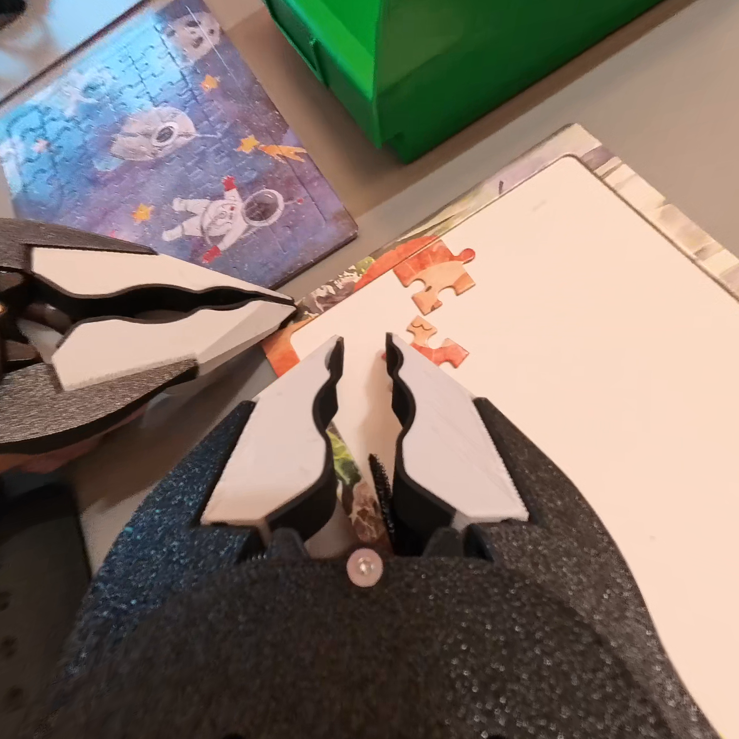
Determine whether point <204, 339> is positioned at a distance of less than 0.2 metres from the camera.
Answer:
Yes.
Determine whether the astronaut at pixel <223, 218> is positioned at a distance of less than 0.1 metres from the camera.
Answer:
No.
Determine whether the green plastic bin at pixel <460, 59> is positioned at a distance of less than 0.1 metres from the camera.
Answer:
No.
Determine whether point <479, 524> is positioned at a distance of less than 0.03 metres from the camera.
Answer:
No.
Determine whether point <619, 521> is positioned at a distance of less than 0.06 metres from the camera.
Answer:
No.
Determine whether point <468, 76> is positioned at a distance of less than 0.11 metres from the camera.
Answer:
No.
